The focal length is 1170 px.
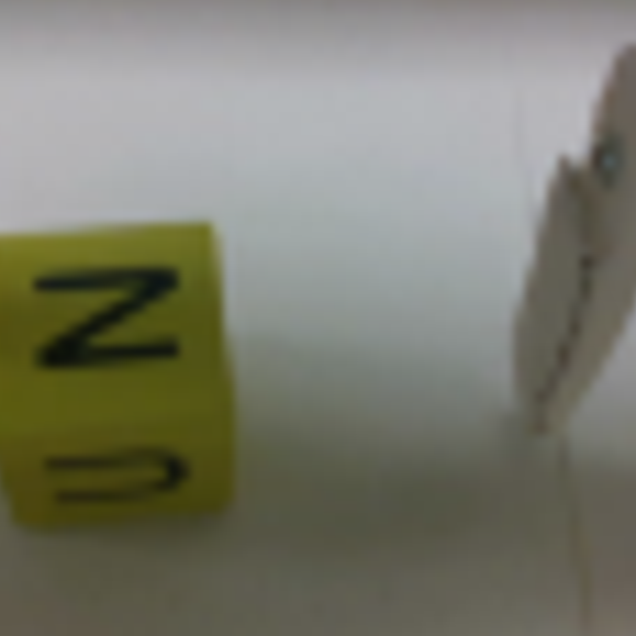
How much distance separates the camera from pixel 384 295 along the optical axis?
0.698 ft

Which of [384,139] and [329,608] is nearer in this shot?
[329,608]

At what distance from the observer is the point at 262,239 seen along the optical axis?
8.55 inches

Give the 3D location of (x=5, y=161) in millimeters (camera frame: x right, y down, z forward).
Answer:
(-59, -30, 222)

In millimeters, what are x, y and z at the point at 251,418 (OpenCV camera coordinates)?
(-11, 17, 199)

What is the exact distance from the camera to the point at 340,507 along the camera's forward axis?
19.2 centimetres

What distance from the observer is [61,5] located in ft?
0.794

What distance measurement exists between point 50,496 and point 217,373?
0.036m

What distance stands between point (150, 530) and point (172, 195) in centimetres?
6.6

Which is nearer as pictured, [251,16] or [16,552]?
[16,552]

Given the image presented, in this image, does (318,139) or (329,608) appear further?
(318,139)

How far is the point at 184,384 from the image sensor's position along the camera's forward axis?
0.538 ft

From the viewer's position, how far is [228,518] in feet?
0.624

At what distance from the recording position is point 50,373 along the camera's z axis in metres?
0.164

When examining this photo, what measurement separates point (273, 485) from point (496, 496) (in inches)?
1.46

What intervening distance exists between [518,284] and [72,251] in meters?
0.084

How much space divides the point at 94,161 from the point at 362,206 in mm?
51

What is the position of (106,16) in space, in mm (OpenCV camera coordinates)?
(-43, -61, 241)

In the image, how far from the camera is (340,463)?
0.196 meters

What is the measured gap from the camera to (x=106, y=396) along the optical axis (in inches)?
6.41

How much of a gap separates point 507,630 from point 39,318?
3.40 inches
